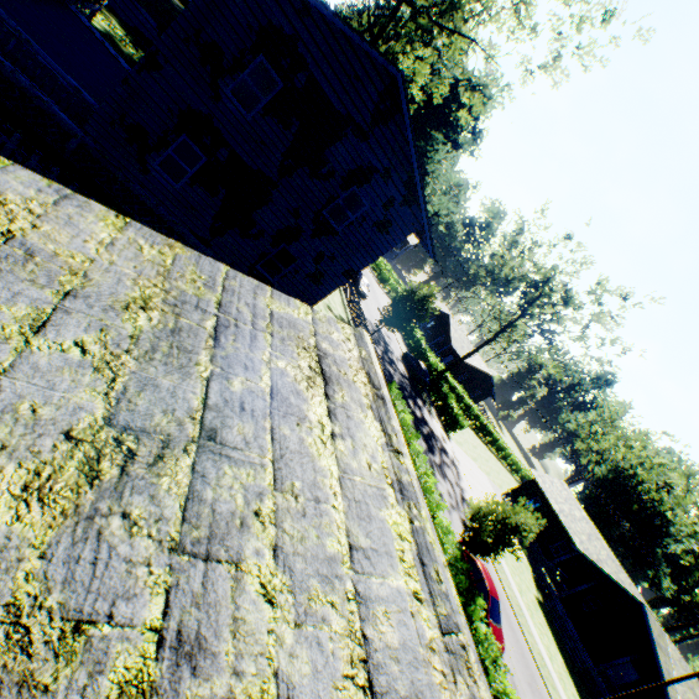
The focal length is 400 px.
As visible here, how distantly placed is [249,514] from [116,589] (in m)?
0.51

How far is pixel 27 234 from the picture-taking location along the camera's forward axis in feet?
6.36

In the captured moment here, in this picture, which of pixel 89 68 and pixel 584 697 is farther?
pixel 584 697

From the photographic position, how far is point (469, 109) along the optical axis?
51.5 m

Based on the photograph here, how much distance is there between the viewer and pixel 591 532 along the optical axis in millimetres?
43899

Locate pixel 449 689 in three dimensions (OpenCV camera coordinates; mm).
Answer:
(375, 1281, 1528)

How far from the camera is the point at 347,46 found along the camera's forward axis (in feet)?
40.0

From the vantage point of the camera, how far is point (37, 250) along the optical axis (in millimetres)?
1899

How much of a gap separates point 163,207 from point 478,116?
175ft

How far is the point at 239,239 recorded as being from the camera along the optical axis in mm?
15311

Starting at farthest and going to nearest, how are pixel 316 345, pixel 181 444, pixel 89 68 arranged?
pixel 89 68 → pixel 316 345 → pixel 181 444

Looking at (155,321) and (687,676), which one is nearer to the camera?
(155,321)

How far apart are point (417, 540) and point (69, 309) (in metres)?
1.98

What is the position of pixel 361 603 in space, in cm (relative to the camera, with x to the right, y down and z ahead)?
(5, 99, 157)

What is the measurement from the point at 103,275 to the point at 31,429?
3.41ft

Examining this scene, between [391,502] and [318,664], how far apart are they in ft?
2.89

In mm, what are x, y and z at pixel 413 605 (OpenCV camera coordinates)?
(270, 1085, 1708)

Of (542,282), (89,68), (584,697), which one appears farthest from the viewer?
(542,282)

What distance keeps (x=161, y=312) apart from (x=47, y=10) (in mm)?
22253

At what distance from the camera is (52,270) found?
186 centimetres

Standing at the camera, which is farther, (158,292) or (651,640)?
(651,640)

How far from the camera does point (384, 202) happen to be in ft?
50.4

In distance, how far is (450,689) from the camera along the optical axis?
5.02ft
